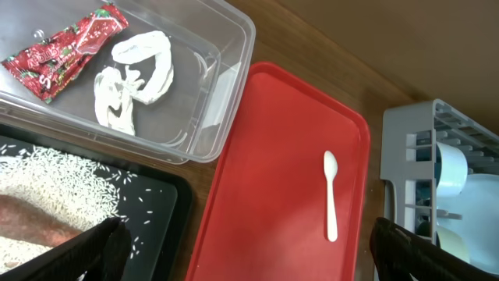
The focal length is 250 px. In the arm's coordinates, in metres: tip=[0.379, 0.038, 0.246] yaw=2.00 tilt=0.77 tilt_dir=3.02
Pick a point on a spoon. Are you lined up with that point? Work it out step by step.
Spoon: pixel (330, 160)
Going straight down, the gripper lands at: (156, 199)
Error right in the image ≈ 0.295 m
Error up in the image ≈ 0.066 m
Image right, in the arm's axes = (cos(yaw), sin(yaw)) = (cos(2.00), sin(2.00)) = (-0.416, 0.909)
Image up, in the arm's axes = (-sin(yaw), cos(yaw)) = (-0.909, -0.416)
Move = error right * image right + error up * image up = 0.295 * (-0.416, 0.909) + 0.066 * (-0.909, -0.416) = (-0.183, 0.241) m
Target = tip + move = (0.379, 0.038) + (-0.183, 0.241) = (0.196, 0.279) m
Length of the move = sqrt((-0.183)^2 + 0.241^2) = 0.303 m
Lined up (within 0.02 m)? 0.303 >= 0.02, so no
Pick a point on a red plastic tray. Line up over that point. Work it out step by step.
Red plastic tray: pixel (262, 242)
Going straight down, the gripper lands at: (156, 199)
Error right in the image ≈ 0.157 m
Error up in the image ≈ -0.065 m
Image right, in the arm's axes = (cos(yaw), sin(yaw)) = (cos(2.00), sin(2.00)) = (-0.416, 0.909)
Image up, in the arm's axes = (-sin(yaw), cos(yaw)) = (-0.909, -0.416)
Move = error right * image right + error up * image up = 0.157 * (-0.416, 0.909) + (-0.065) * (-0.909, -0.416) = (-0.006, 0.170) m
Target = tip + move = (0.379, 0.038) + (-0.006, 0.170) = (0.373, 0.208) m
Length of the move = sqrt((-0.006)^2 + 0.170^2) = 0.170 m
Lined up already (within 0.02 m)? 0.170 >= 0.02, so no
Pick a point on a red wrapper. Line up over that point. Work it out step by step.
Red wrapper: pixel (47, 65)
Going straight down, the gripper lands at: (156, 199)
Error right in the image ≈ -0.126 m
Error up in the image ≈ 0.146 m
Image right, in the arm's axes = (cos(yaw), sin(yaw)) = (cos(2.00), sin(2.00)) = (-0.416, 0.909)
Image up, in the arm's axes = (-sin(yaw), cos(yaw)) = (-0.909, -0.416)
Move = error right * image right + error up * image up = -0.126 * (-0.416, 0.909) + 0.146 * (-0.909, -0.416) = (-0.080, -0.175) m
Target = tip + move = (0.379, 0.038) + (-0.080, -0.175) = (0.299, -0.137) m
Length of the move = sqrt((-0.080)^2 + (-0.175)^2) = 0.192 m
Lined up already (within 0.02 m)? 0.192 >= 0.02, so no
